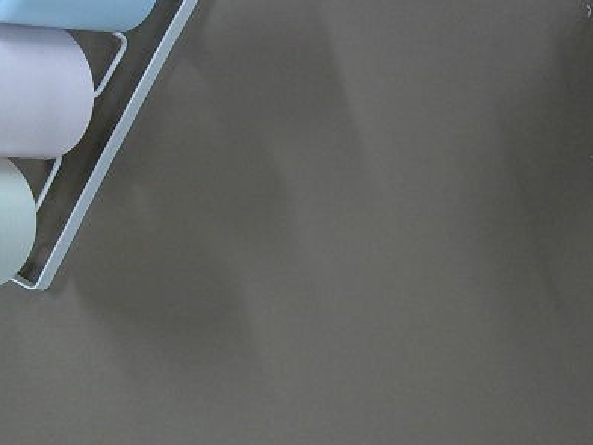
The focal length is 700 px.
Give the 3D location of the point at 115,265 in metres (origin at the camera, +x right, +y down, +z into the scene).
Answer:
(-0.117, 0.028, 0.464)

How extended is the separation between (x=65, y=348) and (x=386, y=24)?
0.962 feet

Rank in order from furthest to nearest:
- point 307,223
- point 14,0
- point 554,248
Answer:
point 307,223 > point 554,248 > point 14,0

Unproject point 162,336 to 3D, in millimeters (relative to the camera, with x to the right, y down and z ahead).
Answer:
(-85, 73, 452)

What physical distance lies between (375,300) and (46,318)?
0.712 feet

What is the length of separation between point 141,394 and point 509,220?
0.832ft

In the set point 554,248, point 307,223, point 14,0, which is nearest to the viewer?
point 14,0

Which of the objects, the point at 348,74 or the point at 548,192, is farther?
the point at 348,74

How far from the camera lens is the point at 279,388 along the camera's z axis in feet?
1.423

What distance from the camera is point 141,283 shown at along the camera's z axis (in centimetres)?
45.9

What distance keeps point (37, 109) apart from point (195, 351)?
176 millimetres

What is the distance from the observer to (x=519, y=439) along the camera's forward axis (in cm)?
40.2

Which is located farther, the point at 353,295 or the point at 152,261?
the point at 152,261

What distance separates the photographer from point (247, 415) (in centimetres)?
43.6

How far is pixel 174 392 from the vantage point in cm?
44.7

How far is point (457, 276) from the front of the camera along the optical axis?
41.9 centimetres

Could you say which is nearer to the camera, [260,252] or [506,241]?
[506,241]

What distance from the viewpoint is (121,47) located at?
474 mm

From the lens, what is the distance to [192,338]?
448mm

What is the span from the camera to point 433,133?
0.432 meters

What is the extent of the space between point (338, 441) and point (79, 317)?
0.185 meters

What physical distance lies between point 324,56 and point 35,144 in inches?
7.25

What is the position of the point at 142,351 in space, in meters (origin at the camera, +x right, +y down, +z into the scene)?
(-0.098, 0.083, 0.454)
